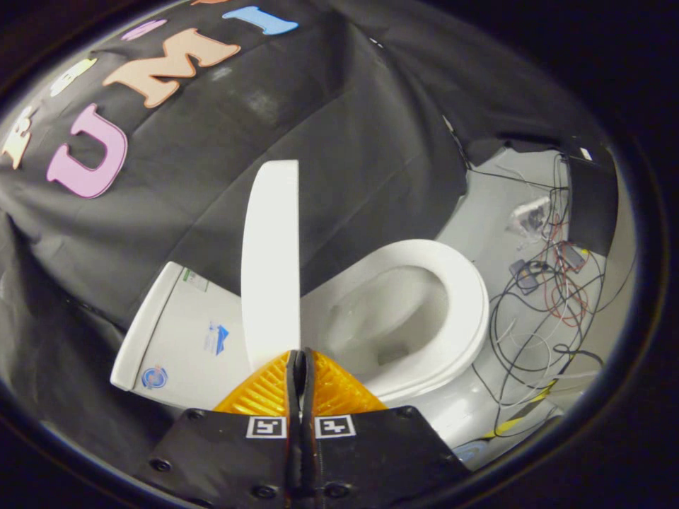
1. Which one is more in the foreground, the tank located at (185, 346) or the wall cloth located at (341, 141)?
A: the wall cloth
B: the tank
B: the tank
2. Any idea how far the wall cloth located at (341, 141) is from the toilet lid located at (271, 254)?
A: 6.2 inches
B: 25.7 inches
C: 12.7 inches
D: 3.1 inches
B: 25.7 inches
3. please estimate depth for the seat located at (468, 297)
A: 6.2 inches
B: 11.4 inches
B: 11.4 inches
4. Pixel (228, 378) is less than 30 inches from camera, true?
A: Yes
B: No
A: Yes
5. From where this photo was taken, how far away is the toilet lid located at (271, 254)?
A: 3.6 inches
B: 1.7 inches
C: 2.5 inches
D: 5.3 inches
D: 5.3 inches
